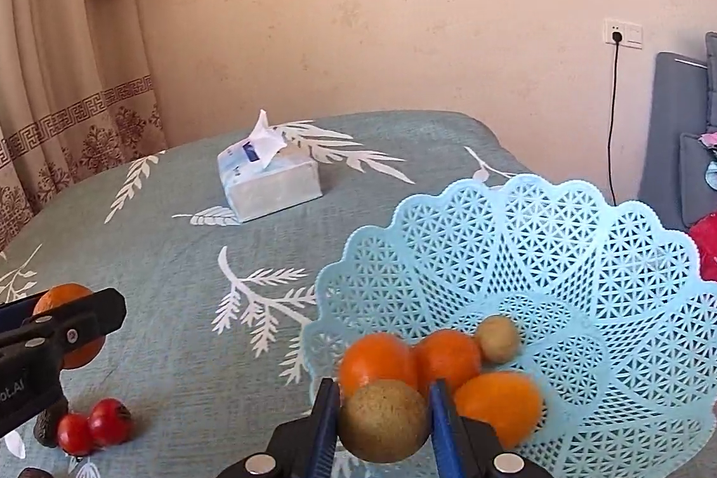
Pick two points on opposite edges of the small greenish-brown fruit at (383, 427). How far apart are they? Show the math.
Actual span ≈ 2.5 cm
Endpoints: (383, 379), (383, 463)
Span in pixels = 463 - 379 = 84 px
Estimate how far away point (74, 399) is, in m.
0.214
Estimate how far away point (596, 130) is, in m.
1.140
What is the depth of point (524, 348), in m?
0.210
